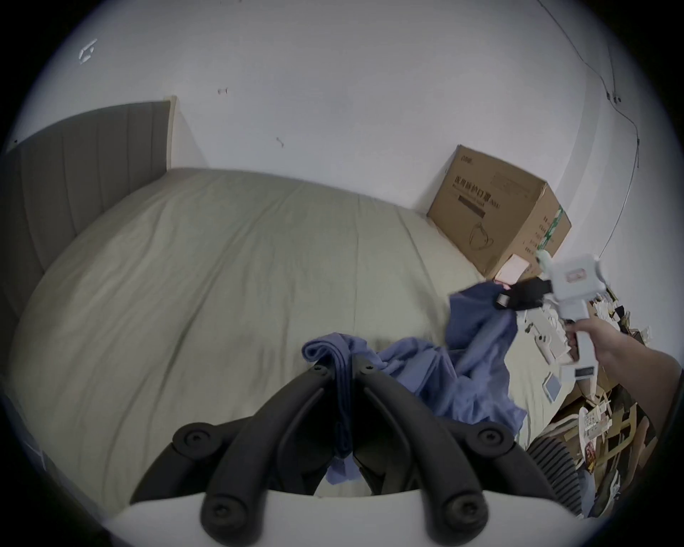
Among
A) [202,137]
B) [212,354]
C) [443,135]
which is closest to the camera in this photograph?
[212,354]

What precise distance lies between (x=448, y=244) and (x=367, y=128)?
683 millimetres

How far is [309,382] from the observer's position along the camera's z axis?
7.9cm

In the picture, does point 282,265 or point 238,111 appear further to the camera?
point 238,111

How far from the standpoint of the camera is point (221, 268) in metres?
0.340

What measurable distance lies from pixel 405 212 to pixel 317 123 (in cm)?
64.1

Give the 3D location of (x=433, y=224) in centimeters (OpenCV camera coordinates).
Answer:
(51.4, -28.4, 105.0)

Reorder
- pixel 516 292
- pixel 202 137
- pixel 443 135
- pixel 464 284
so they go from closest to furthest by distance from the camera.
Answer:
pixel 516 292 < pixel 464 284 < pixel 202 137 < pixel 443 135

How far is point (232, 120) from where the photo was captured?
662 millimetres

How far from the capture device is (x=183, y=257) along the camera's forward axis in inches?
12.78

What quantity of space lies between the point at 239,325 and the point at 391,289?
0.321 metres

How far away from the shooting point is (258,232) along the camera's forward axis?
1.530ft

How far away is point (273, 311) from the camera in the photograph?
0.310 metres

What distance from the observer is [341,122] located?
30.60 inches

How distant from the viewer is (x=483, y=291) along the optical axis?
1.138 feet

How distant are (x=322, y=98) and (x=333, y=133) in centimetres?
18.3

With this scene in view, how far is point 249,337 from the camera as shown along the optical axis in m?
0.262

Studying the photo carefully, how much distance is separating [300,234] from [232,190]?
1.182ft

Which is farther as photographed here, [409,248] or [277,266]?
[409,248]

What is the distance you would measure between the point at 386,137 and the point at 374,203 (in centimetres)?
35.8

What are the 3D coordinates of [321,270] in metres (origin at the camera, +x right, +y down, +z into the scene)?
(-0.044, -0.008, 0.426)

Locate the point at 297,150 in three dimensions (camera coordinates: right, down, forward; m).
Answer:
(-0.214, -0.588, 0.835)

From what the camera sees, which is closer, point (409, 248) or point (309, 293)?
point (309, 293)
